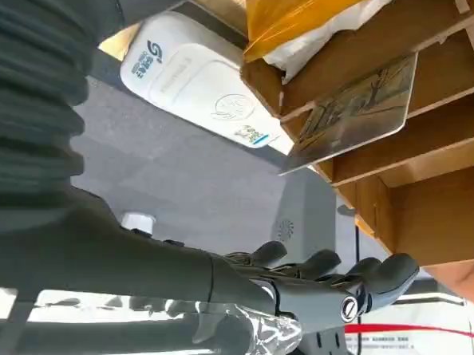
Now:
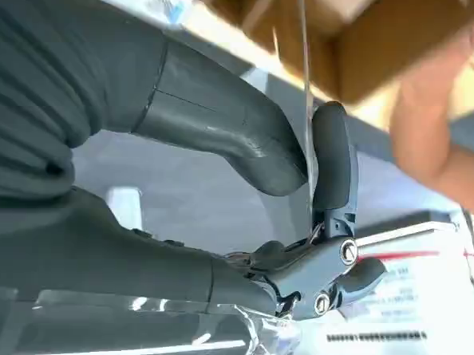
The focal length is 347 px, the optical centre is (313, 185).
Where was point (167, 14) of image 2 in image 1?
[254, 141]
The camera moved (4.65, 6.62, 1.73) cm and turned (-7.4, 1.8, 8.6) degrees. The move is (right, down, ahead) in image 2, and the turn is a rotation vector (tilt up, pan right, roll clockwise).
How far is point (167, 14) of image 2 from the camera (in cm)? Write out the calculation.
Match in image 1: (254, 141)
Lens distortion: small
Without the rotation = (254, 141) rotated by (7.4, -1.8, -8.6) degrees = (232, 105)
Parallax in y = 105 - 14 = 91 px
Pixels from centre = 105 - 185 = -80 px
Depth = (focal length * move down - pixels from centre * move ahead) / parallax = (347 * 6.62 - (-80) * 1.73) / 91 = (2297.14 - (-138.4)) / 91 = 2435.54 / 91 = 26.8 cm
